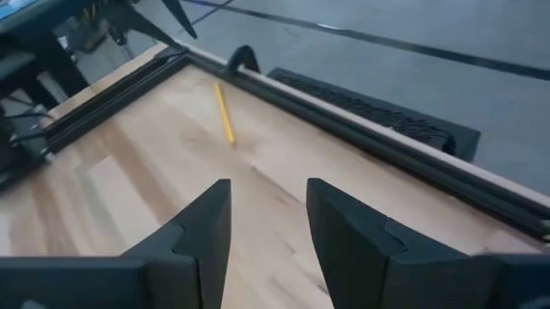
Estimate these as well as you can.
range to the yellow pencil from gripper tips (cm) = 45
remaining end effector advance to the black frame rail (cm) = 13
planar gripper move to the black frame rail (cm; use signs: + is left and down) = [-22, +10]
